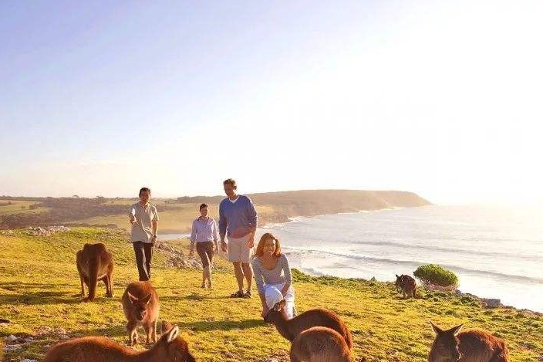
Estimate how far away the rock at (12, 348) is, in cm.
674.6
